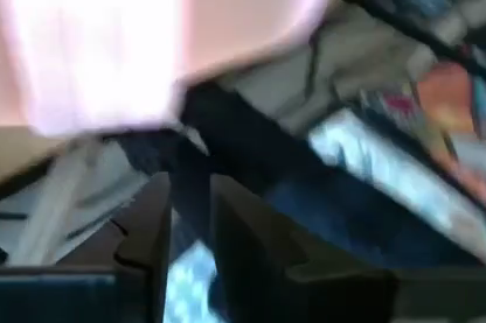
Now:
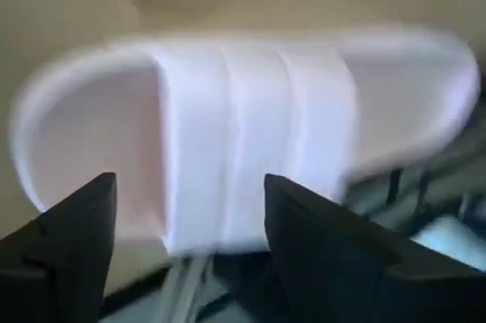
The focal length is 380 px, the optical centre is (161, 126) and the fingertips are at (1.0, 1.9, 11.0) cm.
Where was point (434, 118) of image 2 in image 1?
[285, 18]
